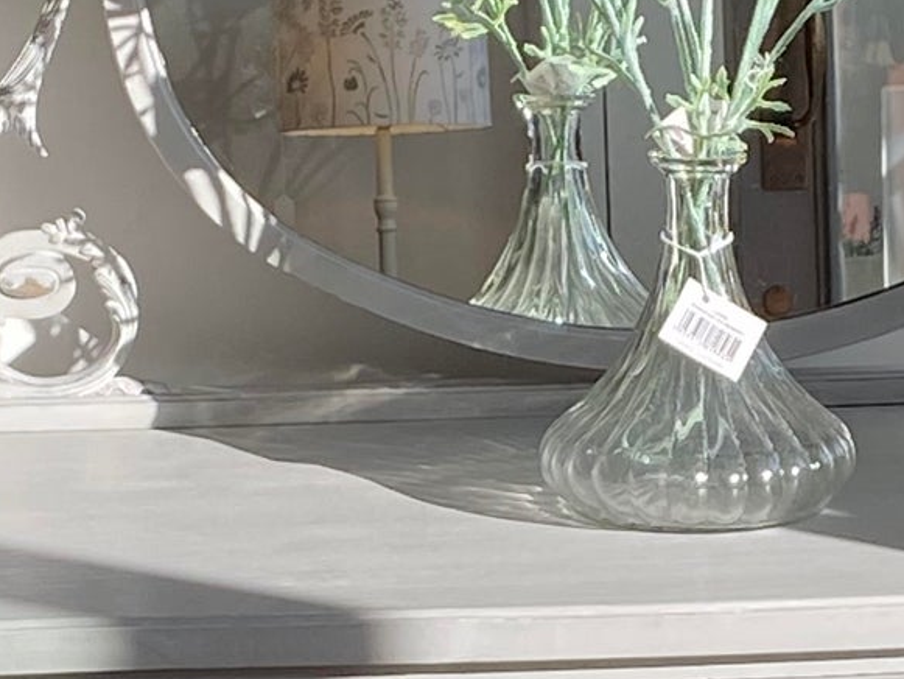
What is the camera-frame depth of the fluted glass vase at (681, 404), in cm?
169.1
